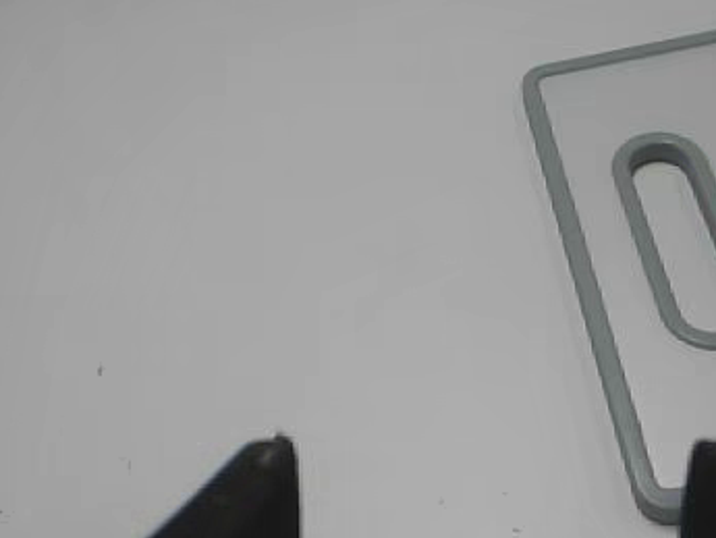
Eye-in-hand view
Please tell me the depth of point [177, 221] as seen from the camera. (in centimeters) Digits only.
47.9
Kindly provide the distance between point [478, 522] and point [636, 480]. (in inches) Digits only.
2.2
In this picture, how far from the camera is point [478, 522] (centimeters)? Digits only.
35.6
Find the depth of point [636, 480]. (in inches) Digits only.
13.8
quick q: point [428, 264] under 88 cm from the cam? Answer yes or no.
Yes
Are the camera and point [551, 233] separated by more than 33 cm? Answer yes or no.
Yes
